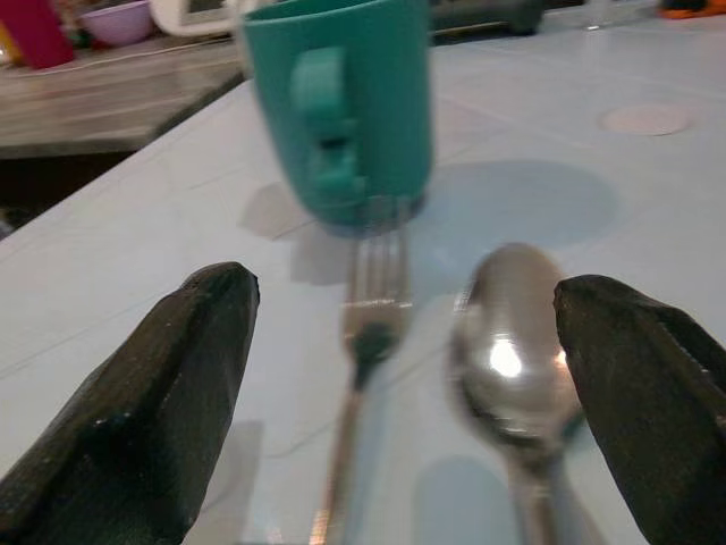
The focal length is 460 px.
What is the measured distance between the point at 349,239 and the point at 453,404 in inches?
3.93

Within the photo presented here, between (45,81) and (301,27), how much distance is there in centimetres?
81.9

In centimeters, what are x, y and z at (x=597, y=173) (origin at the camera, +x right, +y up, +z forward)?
(11.9, 4.6, 22.9)

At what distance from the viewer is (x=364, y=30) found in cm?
15.4

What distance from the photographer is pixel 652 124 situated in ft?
0.860

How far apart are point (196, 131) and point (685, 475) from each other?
1.350ft

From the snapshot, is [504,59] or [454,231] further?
[504,59]

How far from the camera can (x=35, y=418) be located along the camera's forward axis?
0.156 meters

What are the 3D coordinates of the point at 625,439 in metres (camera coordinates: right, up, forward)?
(0.044, -0.029, 0.076)

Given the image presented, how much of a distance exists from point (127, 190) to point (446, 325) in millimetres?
254

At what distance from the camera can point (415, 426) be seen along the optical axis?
0.130 metres

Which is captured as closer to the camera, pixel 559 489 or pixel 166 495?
pixel 166 495

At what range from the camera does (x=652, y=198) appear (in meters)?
0.202

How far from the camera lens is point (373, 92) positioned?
0.165 m

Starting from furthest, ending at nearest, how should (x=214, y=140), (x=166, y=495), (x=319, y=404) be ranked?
(x=214, y=140) > (x=319, y=404) > (x=166, y=495)

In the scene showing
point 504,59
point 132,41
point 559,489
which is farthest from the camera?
point 132,41

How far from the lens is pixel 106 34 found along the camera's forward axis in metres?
0.904

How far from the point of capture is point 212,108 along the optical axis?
0.450 meters

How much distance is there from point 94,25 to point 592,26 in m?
0.899

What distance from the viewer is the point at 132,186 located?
1.042 feet

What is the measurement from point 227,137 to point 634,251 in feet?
0.989

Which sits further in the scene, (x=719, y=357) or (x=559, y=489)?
(x=559, y=489)

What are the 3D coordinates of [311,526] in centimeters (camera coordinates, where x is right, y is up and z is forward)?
(-1.2, -6.4, 11.2)
